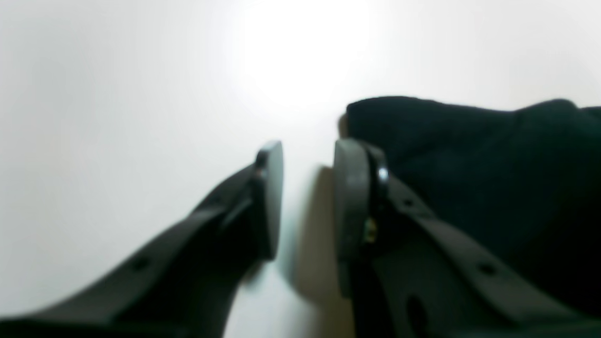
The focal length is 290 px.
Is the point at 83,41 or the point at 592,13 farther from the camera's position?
the point at 592,13

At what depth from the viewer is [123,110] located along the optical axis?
0.378 feet

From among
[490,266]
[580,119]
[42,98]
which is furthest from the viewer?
[580,119]

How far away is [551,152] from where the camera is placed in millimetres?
146

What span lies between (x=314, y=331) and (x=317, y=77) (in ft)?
0.373

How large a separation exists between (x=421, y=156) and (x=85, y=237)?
0.478 ft

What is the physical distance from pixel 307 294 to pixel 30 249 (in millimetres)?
106

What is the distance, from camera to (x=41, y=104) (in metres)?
0.110

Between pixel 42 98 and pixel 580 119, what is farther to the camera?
pixel 580 119

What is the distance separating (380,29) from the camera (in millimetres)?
143

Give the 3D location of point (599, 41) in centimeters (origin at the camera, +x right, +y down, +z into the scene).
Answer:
(18.7, -8.0, 17.0)

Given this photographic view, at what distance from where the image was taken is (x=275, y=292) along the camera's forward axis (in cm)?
12.0

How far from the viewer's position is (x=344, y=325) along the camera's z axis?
12.3 cm

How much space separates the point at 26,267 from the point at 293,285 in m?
0.099

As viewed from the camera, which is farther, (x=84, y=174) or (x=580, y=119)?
(x=580, y=119)

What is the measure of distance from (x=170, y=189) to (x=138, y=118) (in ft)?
0.100

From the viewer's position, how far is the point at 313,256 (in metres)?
0.125

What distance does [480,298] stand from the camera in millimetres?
52

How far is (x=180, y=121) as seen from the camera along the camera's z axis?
12.0 centimetres

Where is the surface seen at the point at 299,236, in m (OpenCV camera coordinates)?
(0.000, 0.030, 0.125)

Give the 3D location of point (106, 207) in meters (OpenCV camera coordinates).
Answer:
(-0.074, 0.015, 0.113)

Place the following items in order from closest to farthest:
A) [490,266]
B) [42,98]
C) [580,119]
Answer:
1. [490,266]
2. [42,98]
3. [580,119]
